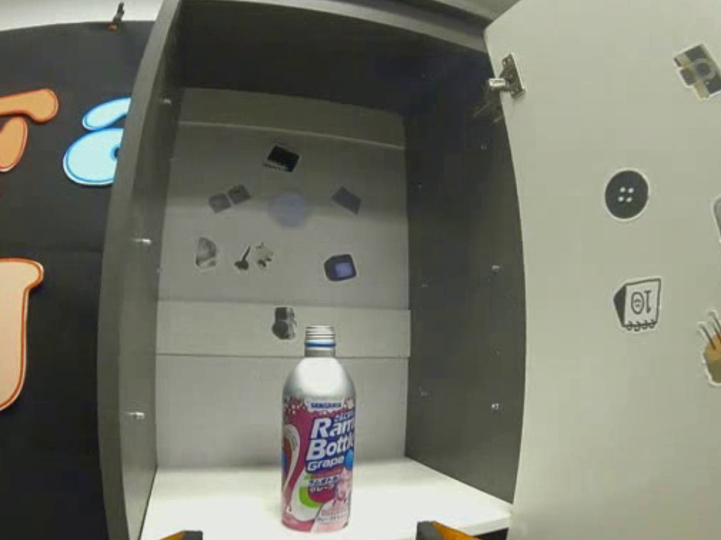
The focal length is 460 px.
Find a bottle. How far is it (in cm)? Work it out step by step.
Position in the image: (316, 390)
Edge pixels: (282, 427), (352, 428)
Size in the image = sqrt((352 - 282)^2 + (428 - 427)^2) = 70 px
Real size: about 5.8 cm
Depth = focal length * real size / size in the image = 460 * 5.8 / 70 = 38.1 cm
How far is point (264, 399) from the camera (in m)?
0.598
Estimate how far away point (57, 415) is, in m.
0.673
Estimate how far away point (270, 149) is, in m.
0.628
